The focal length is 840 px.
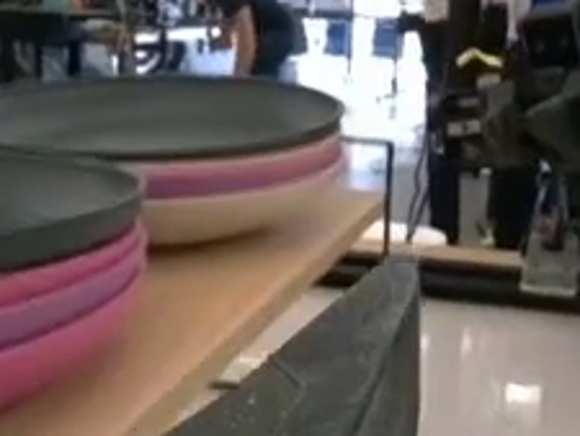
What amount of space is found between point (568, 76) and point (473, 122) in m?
0.084

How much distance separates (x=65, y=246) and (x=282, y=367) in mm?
171

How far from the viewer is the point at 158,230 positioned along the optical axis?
372 mm

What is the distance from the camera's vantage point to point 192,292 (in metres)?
0.355

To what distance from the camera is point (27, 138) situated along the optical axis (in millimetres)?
451

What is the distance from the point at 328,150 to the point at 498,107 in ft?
0.713

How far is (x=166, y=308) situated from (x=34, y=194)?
6.5 centimetres

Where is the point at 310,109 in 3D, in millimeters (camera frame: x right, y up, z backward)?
(13, 62, -480)

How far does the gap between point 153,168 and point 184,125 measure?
134 mm

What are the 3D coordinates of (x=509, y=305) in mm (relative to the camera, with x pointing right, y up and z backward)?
(198, -79, -741)

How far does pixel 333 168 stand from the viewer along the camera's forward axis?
16.76 inches

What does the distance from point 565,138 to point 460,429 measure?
204mm

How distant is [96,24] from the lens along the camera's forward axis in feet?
13.805

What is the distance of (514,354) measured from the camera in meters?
0.644

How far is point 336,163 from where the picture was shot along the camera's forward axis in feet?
1.408

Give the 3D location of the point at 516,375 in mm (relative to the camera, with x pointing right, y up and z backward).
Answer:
(168, -117, -609)

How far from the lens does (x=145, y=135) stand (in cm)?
47.6

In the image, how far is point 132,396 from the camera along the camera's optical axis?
270 mm
